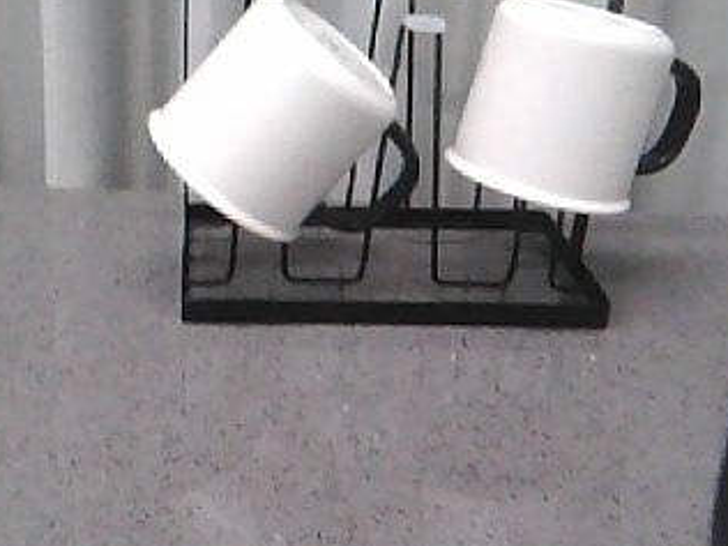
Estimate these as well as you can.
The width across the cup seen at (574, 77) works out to 9.0 cm.
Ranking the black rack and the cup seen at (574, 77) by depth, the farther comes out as the black rack.
